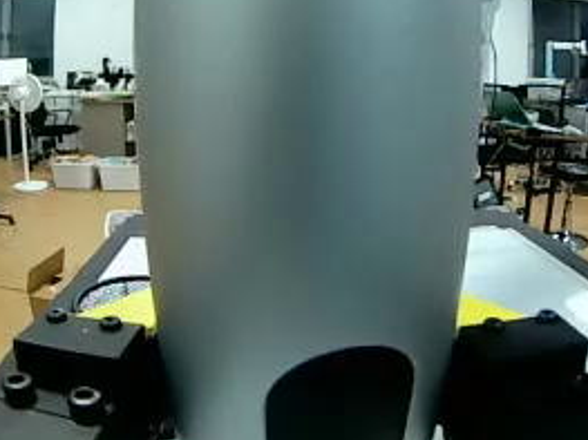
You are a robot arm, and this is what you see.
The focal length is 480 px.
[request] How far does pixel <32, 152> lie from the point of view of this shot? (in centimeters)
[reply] 463
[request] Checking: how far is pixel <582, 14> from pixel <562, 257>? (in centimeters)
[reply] 544
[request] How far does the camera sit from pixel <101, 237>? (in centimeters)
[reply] 272
